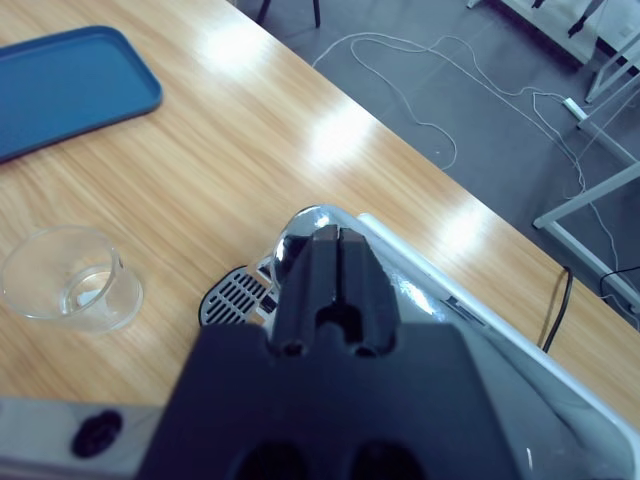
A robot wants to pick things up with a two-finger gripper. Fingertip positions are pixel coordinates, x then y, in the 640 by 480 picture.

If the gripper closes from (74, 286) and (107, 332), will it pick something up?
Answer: Yes

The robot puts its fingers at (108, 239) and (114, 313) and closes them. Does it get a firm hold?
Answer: No

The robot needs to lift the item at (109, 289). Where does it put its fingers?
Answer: [[78, 277], [146, 304]]

